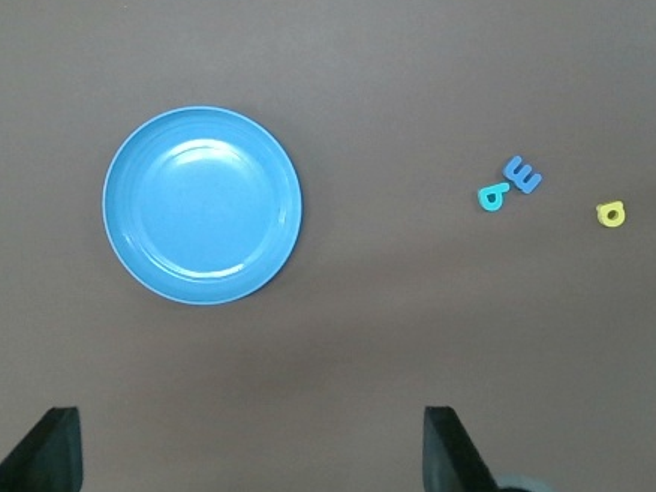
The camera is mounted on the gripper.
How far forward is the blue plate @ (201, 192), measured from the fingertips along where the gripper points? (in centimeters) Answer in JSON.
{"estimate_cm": 43.3}
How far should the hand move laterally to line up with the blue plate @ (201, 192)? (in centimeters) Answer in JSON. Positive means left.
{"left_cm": 8.1}
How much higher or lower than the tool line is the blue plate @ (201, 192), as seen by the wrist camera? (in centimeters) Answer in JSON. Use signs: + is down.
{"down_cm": -3.2}
